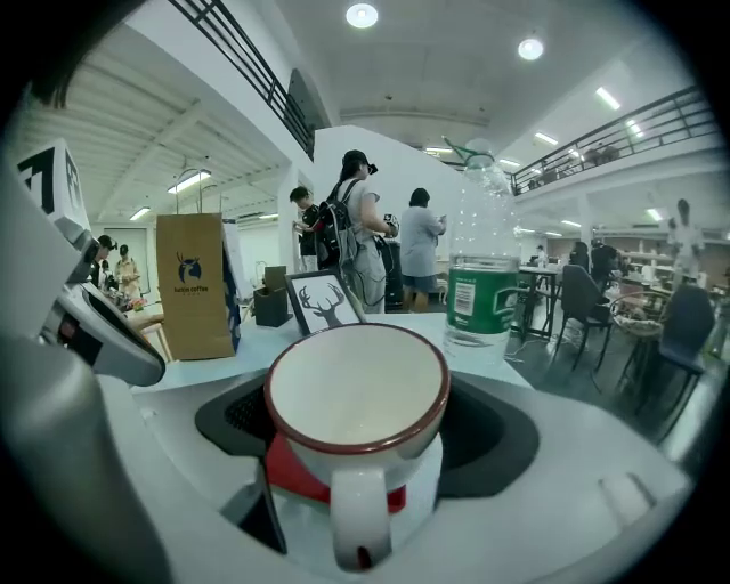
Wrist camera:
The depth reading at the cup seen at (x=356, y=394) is 5.5 centimeters.
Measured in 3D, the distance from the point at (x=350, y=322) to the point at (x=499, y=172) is 36.8 centimeters.
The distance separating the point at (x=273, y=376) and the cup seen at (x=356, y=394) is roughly 3.4 centimeters.
